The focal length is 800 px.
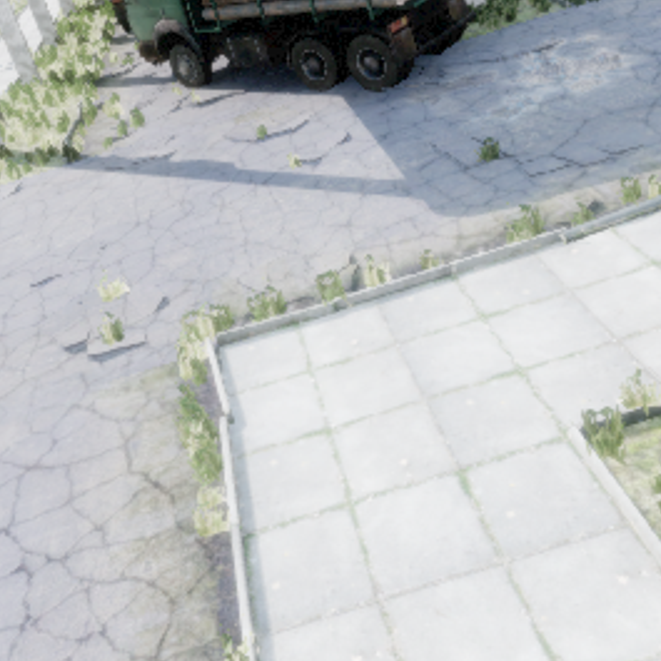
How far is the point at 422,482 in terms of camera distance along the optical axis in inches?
297

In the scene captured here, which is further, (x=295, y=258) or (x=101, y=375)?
(x=295, y=258)

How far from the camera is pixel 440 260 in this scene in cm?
1038

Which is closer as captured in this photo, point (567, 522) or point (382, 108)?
point (567, 522)

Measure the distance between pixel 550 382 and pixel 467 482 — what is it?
4.75 feet

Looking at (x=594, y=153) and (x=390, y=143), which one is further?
(x=390, y=143)

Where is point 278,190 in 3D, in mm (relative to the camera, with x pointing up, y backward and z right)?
(2432, -13320, -921)

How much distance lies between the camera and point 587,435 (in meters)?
7.41

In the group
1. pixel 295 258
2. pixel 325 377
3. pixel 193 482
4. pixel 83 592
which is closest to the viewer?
pixel 83 592

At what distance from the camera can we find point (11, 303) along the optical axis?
40.3ft

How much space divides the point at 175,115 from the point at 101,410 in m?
10.7

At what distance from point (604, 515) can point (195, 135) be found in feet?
40.7

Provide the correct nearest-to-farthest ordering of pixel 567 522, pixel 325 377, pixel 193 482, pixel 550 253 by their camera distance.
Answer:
1. pixel 567 522
2. pixel 193 482
3. pixel 325 377
4. pixel 550 253

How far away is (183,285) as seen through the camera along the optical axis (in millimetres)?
11430

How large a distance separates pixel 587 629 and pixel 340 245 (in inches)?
247

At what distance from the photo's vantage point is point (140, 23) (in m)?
19.3

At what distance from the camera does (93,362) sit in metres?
10.3

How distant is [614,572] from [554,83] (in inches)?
398

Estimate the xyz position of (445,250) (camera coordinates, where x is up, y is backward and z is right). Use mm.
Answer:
(1115, -10547, 1448)

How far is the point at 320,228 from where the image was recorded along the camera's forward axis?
467 inches

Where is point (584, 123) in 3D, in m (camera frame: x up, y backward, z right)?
(3.33, -12.62, 3.95)

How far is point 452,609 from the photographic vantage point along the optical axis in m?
6.50

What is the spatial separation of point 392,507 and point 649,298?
369cm
